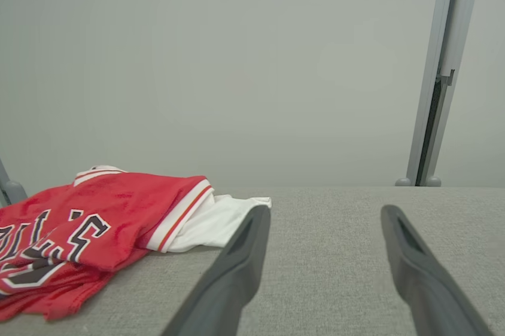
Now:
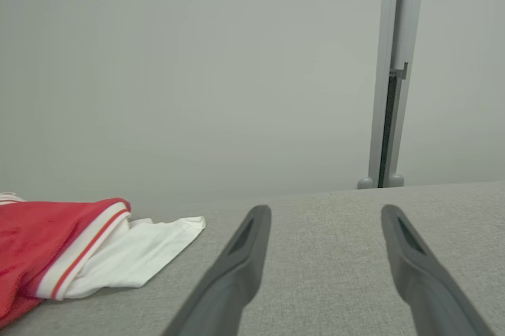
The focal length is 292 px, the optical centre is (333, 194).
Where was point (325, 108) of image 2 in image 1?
[372, 109]
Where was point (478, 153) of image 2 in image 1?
out of view
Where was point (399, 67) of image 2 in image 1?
[446, 73]
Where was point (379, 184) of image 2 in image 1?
[415, 185]
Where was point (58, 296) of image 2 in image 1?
[163, 249]
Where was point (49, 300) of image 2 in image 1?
[156, 252]
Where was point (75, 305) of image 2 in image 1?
[176, 257]
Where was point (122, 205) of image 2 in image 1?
[207, 182]
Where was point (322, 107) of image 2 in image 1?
[369, 108]
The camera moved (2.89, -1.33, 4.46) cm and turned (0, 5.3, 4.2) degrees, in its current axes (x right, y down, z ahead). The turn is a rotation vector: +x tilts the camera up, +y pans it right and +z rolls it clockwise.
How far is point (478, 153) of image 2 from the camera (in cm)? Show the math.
Match in image 1: out of view, so can't triangulate
Depth by eye ≈ 75.2 cm
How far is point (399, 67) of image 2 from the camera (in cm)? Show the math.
Match in image 1: (446, 73)
Lens distortion: small
Without the rotation = (446, 73) rotated by (0, -5.3, -4.2) degrees = (407, 70)
Parallax in x = 407 - 399 = 8 px, too small to triangulate
Depth by eye ≈ 62.4 cm
